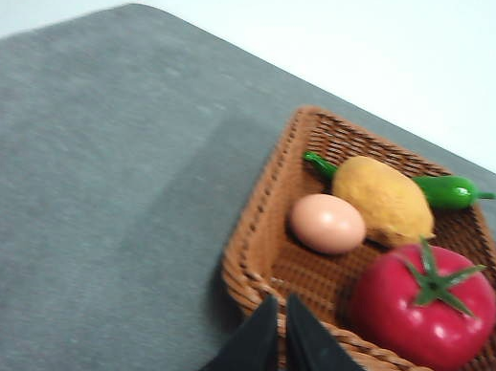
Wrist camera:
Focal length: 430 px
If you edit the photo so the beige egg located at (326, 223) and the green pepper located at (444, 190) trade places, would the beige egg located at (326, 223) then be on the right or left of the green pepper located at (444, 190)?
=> Right.
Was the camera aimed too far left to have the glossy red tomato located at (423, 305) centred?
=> Yes.
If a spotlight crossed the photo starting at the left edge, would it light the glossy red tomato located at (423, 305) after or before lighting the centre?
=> After.
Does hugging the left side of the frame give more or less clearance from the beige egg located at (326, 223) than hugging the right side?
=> More.
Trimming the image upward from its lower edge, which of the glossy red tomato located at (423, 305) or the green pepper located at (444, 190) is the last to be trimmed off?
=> The green pepper.
